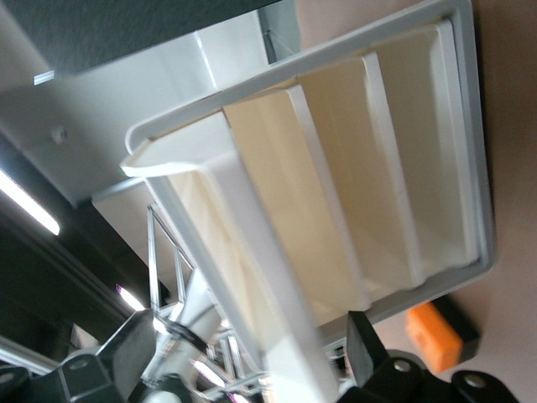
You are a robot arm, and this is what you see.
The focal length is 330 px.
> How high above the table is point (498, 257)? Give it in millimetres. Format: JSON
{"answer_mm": 0}
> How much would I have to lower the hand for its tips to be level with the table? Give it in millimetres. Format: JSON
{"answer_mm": 250}
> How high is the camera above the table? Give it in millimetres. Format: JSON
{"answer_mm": 227}
